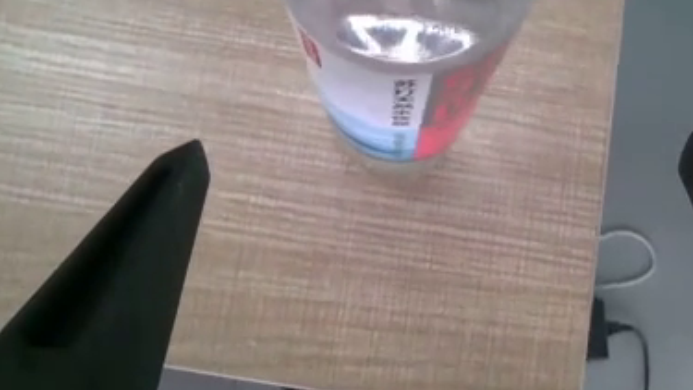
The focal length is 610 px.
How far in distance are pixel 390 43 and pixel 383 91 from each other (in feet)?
0.068

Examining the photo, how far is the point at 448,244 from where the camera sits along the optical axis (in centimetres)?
26.5

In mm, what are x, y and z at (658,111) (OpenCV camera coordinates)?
(541, -144, 999)

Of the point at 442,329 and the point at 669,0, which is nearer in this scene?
the point at 442,329

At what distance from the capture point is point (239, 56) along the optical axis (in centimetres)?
28.4

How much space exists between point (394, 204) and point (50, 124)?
0.162 meters

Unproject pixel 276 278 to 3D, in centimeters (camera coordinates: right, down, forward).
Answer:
(-3.0, 3.6, 26.9)

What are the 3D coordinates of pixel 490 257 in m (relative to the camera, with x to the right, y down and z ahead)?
(0.064, 0.028, 0.263)

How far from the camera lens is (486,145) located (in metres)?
0.269

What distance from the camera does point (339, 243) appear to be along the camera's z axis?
0.882 ft

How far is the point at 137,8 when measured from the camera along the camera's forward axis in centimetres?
29.2

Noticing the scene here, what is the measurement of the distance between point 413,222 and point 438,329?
0.048 meters

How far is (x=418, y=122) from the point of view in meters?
0.162

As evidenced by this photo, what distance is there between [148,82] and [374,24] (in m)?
0.200

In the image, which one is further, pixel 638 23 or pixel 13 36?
pixel 638 23

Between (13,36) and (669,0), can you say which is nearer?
(13,36)

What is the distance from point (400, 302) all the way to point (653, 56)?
95.3 centimetres

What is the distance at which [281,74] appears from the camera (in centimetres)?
28.2

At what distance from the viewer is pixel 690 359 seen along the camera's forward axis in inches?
38.02

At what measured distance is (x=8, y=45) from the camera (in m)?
0.293

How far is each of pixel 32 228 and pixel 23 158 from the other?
0.033 metres
